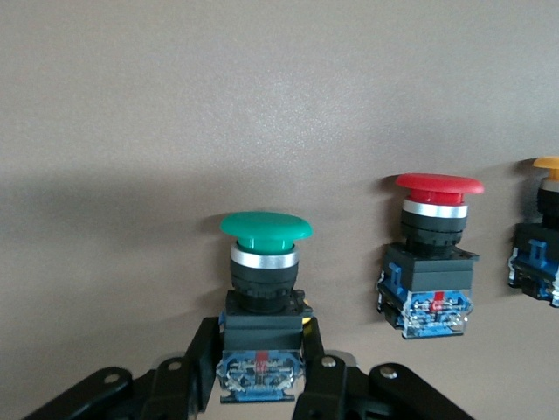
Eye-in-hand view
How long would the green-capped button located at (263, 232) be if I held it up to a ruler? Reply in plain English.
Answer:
It comes to about 0.035 meters.
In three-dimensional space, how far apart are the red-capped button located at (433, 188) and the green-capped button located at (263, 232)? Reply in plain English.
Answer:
Best guess: 0.077 meters.
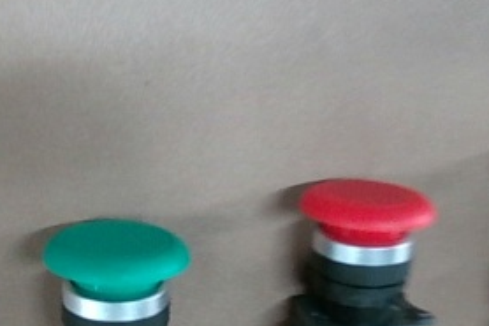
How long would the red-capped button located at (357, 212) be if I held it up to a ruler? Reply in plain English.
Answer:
It comes to about 0.036 meters.
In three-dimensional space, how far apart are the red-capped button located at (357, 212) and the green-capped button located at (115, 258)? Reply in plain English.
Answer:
Best guess: 0.066 meters.
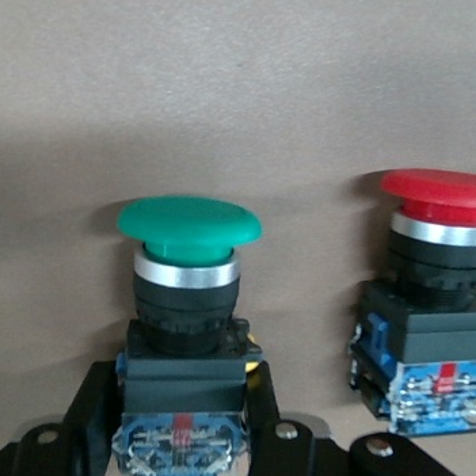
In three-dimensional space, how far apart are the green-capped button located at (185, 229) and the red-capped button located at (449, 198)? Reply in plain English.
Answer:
Best guess: 0.071 meters.
